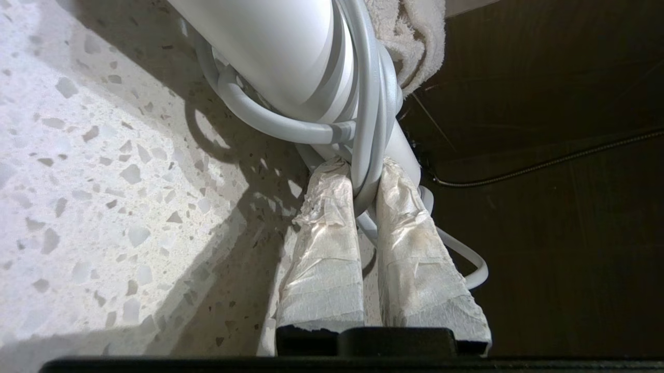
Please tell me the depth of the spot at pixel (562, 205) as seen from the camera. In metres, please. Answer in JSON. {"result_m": 0.862}
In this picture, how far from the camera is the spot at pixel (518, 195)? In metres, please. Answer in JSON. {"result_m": 0.869}
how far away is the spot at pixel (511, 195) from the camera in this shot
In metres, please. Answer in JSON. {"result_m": 0.872}
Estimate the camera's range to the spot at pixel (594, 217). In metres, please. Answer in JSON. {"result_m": 0.845}
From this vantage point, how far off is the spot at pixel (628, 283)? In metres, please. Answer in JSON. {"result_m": 0.781}
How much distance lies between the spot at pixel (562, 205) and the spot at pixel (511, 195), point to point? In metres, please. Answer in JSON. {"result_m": 0.134}
